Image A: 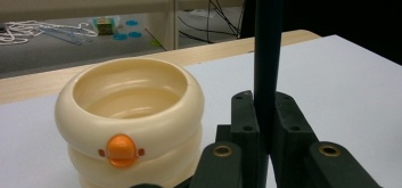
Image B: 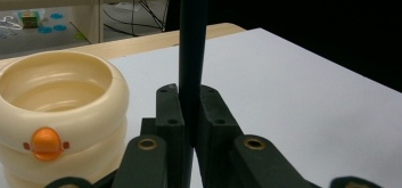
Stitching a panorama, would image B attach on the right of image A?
yes
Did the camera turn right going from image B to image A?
no
